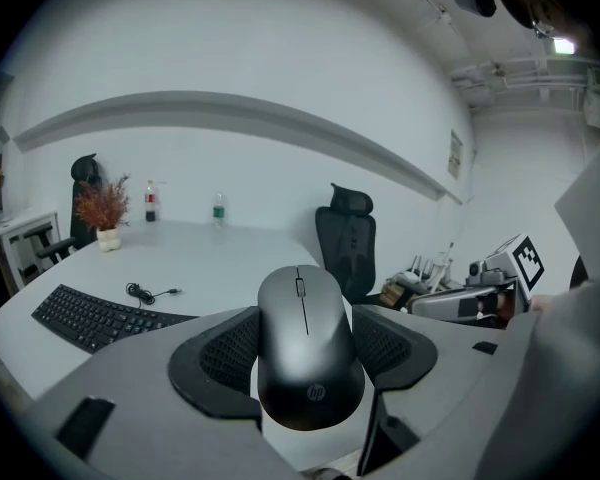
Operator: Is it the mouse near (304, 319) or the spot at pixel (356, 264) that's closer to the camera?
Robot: the mouse near (304, 319)
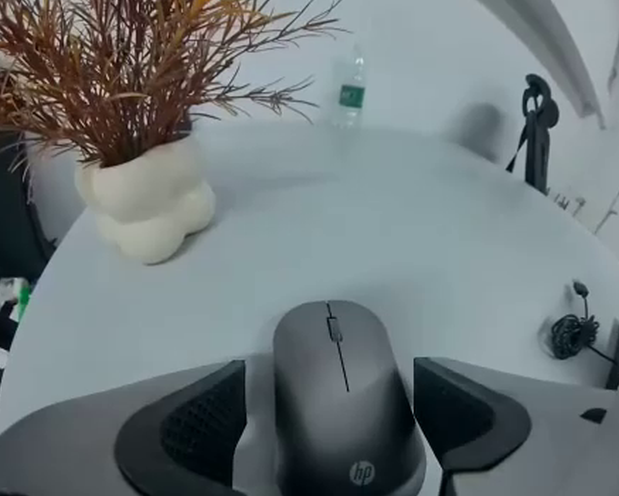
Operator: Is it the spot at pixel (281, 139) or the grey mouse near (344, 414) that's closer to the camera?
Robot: the grey mouse near (344, 414)
